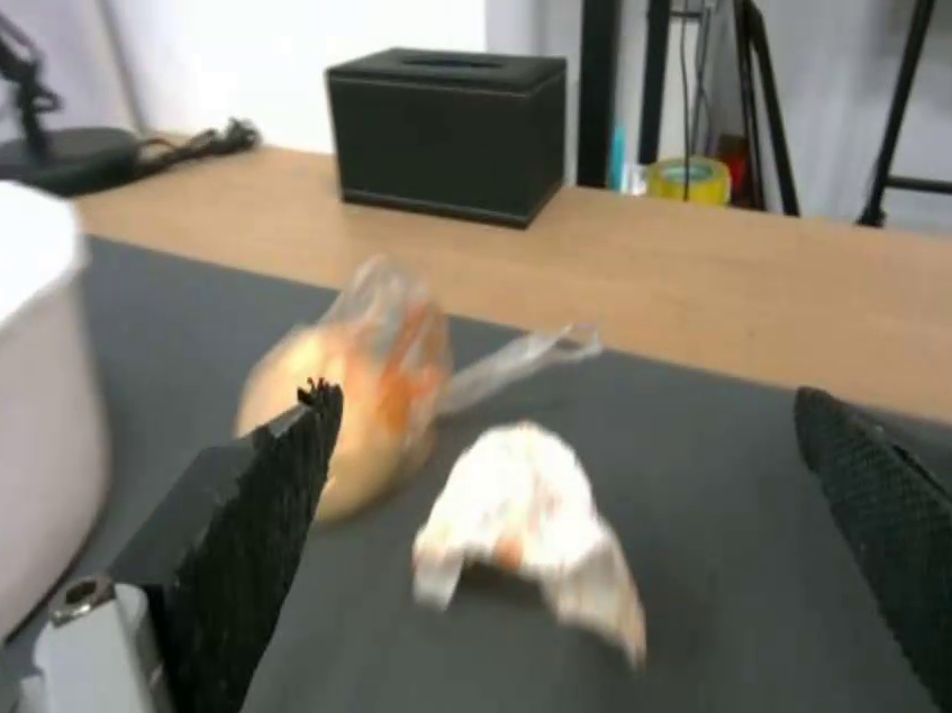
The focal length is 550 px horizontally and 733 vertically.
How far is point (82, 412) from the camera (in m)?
0.234
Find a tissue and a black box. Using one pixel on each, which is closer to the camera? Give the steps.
Tissue: at (525, 529), depth ≈ 19.8 cm
Black box: at (450, 136), depth ≈ 48.1 cm
Comparison: 19.8 < 48.1
Answer: tissue
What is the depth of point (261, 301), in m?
0.386
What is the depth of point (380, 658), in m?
0.196
